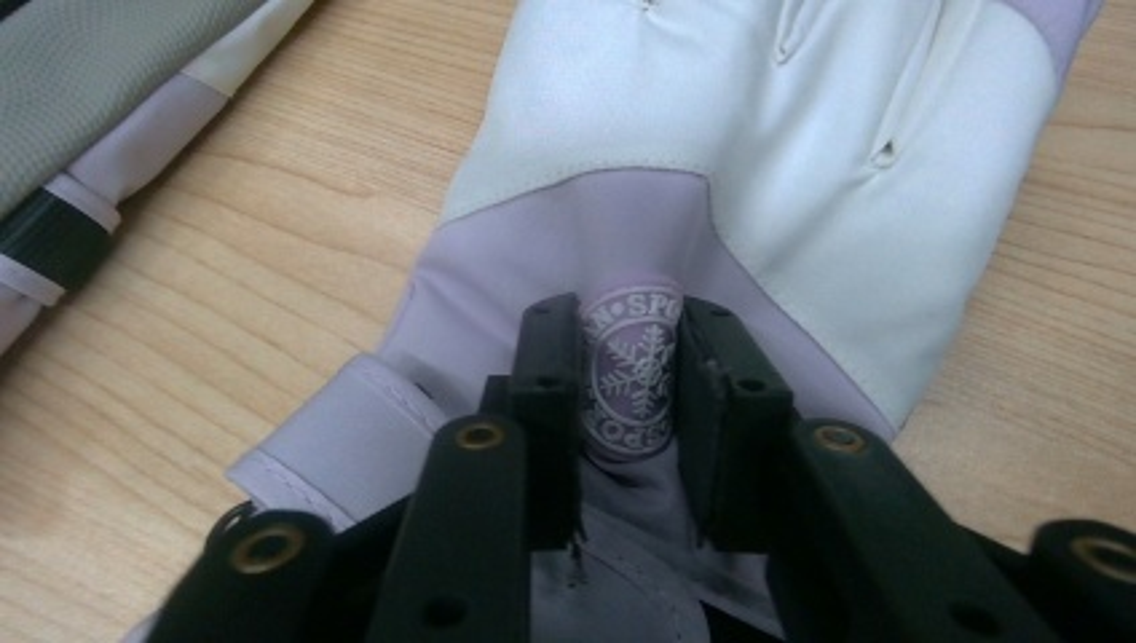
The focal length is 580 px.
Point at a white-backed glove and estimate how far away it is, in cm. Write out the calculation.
Pixel: (754, 154)
Opposite edges: (480, 132), (914, 398)
Apparent span = √((914 - 480)² + (398 - 132)²) = 509 px
Real span ≈ 9.8 cm
Distance = focal length × real span / apparent span = 580 × 9.8 / 509 = 11.2 cm
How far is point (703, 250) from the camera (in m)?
0.107
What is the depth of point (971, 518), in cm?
11.1
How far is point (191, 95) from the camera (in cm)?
14.4
